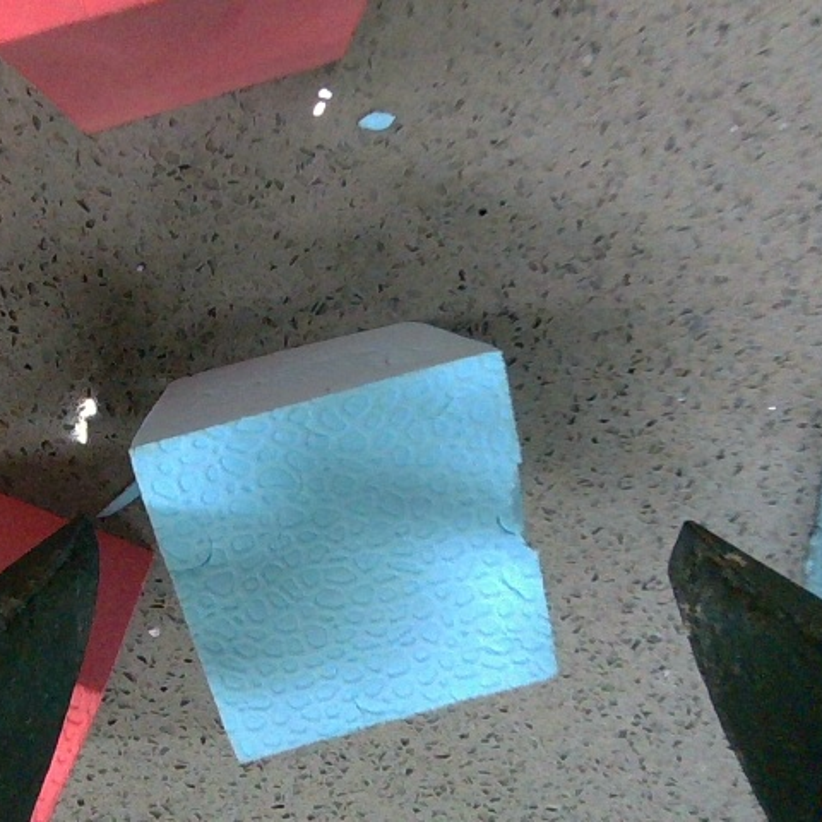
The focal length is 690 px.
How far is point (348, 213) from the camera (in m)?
0.15
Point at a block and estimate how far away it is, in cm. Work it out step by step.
Position in the image: (329, 483)
Opposite edges: (176, 581), (519, 486)
Span in pixels = √((519 − 176)² + (581 − 486)²) = 356 px
Physical span ≈ 5.4 cm
Distance from the camera = focal length × physical span / span in pixels = 690 × 5.4 / 356 = 10.5 cm
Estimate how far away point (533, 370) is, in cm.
16.5
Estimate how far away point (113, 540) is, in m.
0.16
